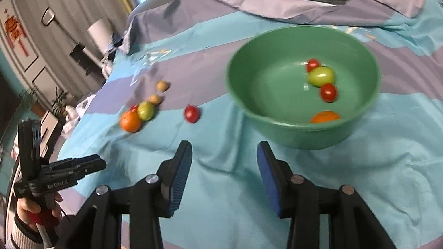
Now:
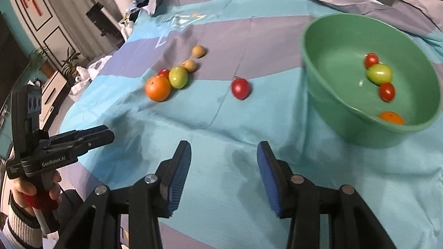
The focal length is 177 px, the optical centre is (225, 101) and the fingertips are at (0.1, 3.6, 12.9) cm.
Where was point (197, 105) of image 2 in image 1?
[160, 132]
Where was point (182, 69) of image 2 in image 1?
[148, 103]
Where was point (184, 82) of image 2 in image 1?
[150, 114]
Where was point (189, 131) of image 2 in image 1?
[153, 153]
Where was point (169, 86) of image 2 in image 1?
[138, 119]
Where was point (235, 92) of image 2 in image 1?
[187, 118]
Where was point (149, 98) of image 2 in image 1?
[125, 130]
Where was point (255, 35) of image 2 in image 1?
[207, 64]
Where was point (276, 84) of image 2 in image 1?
[219, 106]
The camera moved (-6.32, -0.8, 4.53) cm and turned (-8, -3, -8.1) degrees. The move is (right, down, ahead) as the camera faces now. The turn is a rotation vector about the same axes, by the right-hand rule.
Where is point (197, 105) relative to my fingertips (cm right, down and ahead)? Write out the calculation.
Same point in image 1: (160, 132)
Lens distortion: too large to triangulate
Depth by eye ≈ 27.0 cm
Right of the camera = (x − centre x) × depth / focal length = (197 − 225) × 27.0 / 177 = -4.3 cm
Down from the camera = (y − centre y) × depth / focal length = (105 − 101) × 27.0 / 177 = 0.6 cm
Offset = (right, down, depth) − fingertips = (-4.3, 0.6, 27.0) − (0.1, 3.6, 12.9) = (-4.4, -3.0, 14.1) cm
Would closing now pinch that exact spot? no
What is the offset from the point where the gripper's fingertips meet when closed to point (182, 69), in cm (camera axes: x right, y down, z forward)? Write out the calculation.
Same point in image 1: (148, 103)
Lens distortion: too large to triangulate
Depth by eye ≈ 30.1 cm
Right of the camera ≈ -7.6 cm
Down from the camera ≈ -5.7 cm
Offset = (right, down, depth) − fingertips = (-7.6, -5.7, 30.1) − (0.1, 3.6, 12.9) = (-7.7, -9.3, 17.2) cm
Would closing now pinch that exact spot? no
